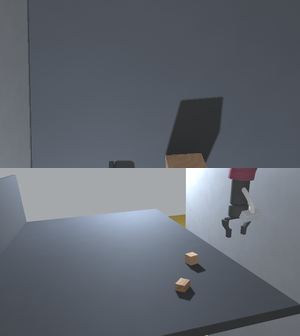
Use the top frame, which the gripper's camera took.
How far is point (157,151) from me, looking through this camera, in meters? 0.265 m
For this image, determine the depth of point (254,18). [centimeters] 21.3 cm
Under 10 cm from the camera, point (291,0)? no
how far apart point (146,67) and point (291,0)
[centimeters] 11.9 cm
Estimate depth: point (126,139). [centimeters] 25.4 cm
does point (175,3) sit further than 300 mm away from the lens no
